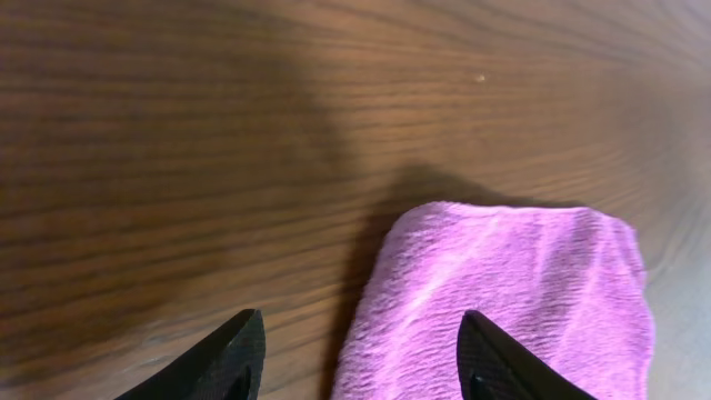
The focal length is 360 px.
Query: In the approach direction, what's the distance between the fingertips and the cloth at (537, 266) (m)? Leave out the unit.
Result: 0.105
Query: The cloth at (537, 266) right of the gripper? Answer yes or no.
Result: Yes.
